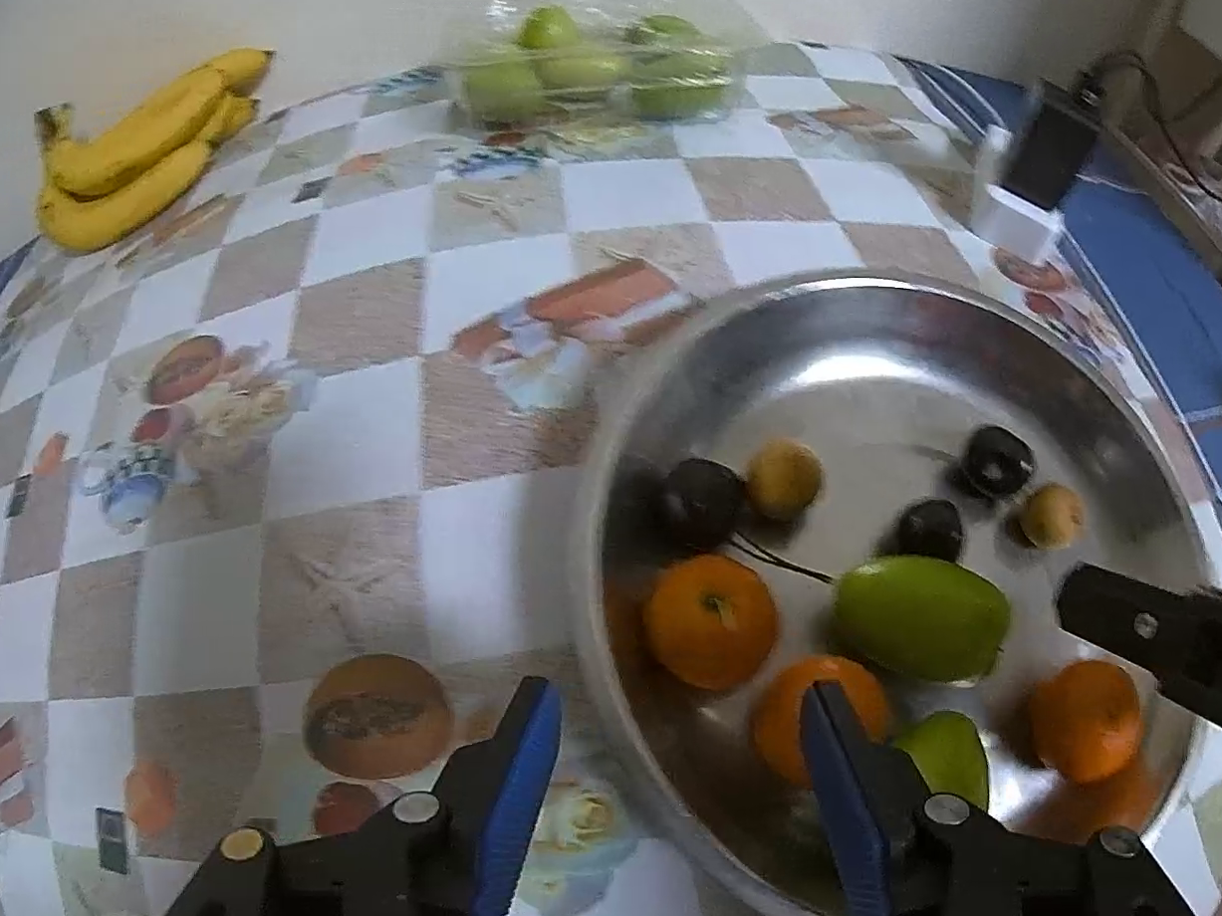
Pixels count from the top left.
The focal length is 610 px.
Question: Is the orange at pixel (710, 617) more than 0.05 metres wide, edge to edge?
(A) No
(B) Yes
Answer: A

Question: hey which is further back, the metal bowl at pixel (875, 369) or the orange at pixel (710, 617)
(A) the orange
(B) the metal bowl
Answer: B

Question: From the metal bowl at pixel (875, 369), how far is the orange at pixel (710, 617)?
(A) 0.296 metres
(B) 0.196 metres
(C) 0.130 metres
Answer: C

